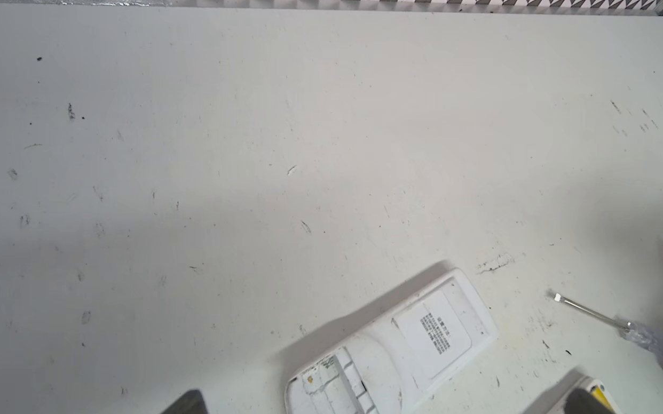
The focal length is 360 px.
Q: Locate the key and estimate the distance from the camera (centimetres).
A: This photo doesn't show any key.
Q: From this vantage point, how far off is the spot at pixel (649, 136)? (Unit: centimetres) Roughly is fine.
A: Looks like 40 cm.
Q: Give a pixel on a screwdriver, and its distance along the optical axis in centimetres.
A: (643, 338), 28 cm
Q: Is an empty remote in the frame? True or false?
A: True
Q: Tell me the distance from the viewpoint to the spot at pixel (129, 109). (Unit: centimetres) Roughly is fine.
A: Estimated at 28 cm.
